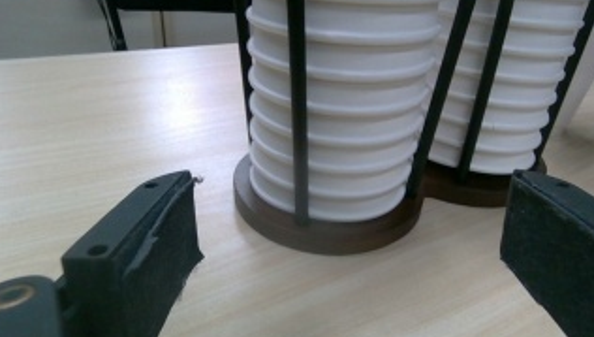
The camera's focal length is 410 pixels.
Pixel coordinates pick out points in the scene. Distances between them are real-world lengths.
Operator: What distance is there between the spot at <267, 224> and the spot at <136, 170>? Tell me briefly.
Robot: Straight line: 0.102 m.
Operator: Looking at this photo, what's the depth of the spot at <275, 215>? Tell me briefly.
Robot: About 0.203 m from the camera.
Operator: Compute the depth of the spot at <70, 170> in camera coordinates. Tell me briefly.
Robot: 0.248 m.
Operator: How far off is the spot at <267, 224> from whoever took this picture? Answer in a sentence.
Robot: The camera is 0.201 m from the spot at <267, 224>.
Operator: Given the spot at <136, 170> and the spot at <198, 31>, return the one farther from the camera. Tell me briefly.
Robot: The spot at <198, 31>, I'd say.
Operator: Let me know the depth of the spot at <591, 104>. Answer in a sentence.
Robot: I'd estimate 0.400 m.
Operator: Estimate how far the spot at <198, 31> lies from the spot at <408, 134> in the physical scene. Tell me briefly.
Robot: Somewhere around 1.469 m.
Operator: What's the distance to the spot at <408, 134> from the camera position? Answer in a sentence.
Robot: The camera is 0.187 m from the spot at <408, 134>.
